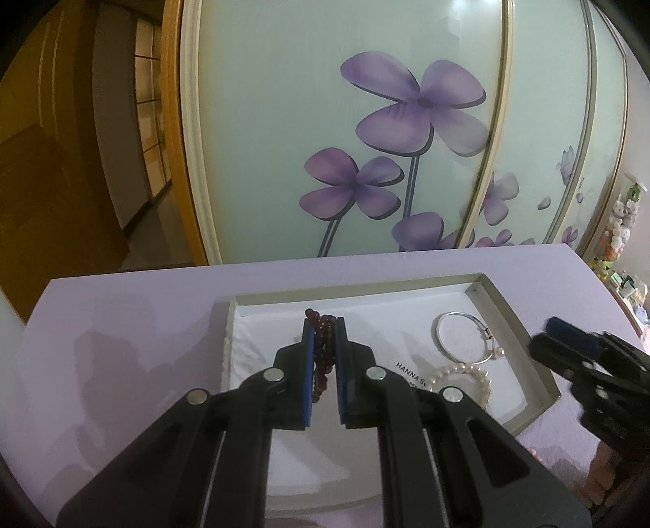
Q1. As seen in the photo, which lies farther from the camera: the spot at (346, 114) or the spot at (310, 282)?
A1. the spot at (346, 114)

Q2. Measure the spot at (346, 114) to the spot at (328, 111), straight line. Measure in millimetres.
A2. about 42mm

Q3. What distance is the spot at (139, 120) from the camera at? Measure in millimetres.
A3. about 1523mm

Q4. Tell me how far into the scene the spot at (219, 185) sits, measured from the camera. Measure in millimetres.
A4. about 543mm

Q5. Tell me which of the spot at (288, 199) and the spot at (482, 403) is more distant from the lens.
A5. the spot at (288, 199)

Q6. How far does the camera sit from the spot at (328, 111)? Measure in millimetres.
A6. about 479mm

